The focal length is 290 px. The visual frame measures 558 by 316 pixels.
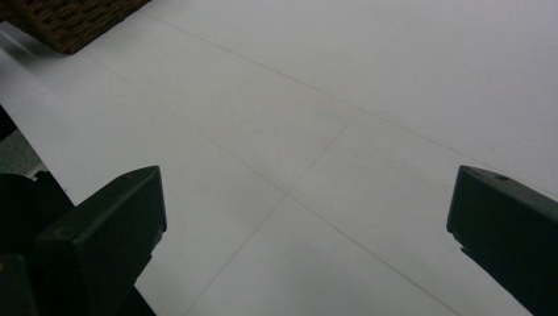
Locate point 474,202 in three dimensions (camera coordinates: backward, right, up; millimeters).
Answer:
(-81, 56, -13)

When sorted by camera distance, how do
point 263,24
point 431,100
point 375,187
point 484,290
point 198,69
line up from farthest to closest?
point 263,24
point 198,69
point 431,100
point 375,187
point 484,290

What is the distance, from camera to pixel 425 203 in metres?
0.180

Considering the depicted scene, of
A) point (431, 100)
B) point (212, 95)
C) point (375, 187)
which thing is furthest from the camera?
point (212, 95)

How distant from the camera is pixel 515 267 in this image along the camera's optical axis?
0.228ft

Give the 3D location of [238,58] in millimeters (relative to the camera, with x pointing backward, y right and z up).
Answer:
(-293, -41, 102)

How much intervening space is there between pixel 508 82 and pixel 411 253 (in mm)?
163

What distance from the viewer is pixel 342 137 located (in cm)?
21.8

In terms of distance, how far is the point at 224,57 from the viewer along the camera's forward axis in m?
0.299

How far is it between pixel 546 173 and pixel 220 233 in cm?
21.2

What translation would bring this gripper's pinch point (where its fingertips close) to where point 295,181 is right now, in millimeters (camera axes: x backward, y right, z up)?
(-92, 3, -10)

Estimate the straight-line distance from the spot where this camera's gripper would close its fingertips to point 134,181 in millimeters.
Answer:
59

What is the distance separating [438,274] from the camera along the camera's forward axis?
15.7 cm

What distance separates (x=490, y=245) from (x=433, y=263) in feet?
0.317

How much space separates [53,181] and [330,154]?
0.247 m

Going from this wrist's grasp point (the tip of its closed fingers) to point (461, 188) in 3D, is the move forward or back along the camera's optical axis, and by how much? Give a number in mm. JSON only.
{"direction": "back", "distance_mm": 26}

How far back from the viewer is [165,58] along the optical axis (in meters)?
0.316

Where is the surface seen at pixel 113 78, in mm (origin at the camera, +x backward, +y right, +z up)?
(-313, -181, 87)

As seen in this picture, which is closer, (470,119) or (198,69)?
(470,119)

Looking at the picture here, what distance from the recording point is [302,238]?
18.1 cm

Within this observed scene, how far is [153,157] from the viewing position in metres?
0.240

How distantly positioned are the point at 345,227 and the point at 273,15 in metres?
0.258

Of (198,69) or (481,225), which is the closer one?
(481,225)

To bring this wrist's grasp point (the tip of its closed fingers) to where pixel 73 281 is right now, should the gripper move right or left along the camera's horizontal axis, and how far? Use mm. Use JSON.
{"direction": "left", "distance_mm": 48}

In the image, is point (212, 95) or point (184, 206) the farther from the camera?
point (212, 95)

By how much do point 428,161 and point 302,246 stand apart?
0.342 ft

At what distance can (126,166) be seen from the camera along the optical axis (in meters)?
0.240
